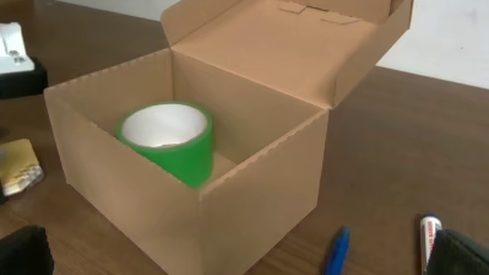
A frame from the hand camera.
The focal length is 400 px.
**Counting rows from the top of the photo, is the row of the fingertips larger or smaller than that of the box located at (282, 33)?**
The row number is larger for the fingertips.

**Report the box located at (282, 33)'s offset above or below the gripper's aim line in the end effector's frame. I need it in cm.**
The up/down move of the end effector in its own frame that lines it up with the box located at (282, 33) is 3.6 centimeters down.

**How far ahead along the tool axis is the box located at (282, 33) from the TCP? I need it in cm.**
Approximately 32.3 centimeters.

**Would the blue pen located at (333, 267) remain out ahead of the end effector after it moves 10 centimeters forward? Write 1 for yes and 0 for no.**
1

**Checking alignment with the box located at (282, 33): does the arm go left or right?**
Right, that's it.

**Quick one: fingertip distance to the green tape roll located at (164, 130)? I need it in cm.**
Around 30.0 centimeters, I'd say.

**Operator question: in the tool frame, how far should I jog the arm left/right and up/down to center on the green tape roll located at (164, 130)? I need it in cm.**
Shift 7.6 centimeters left and 11.7 centimeters down.

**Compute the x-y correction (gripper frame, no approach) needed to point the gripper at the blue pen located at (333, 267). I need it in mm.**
It's 66 millimeters right and 159 millimeters down in the gripper's frame.

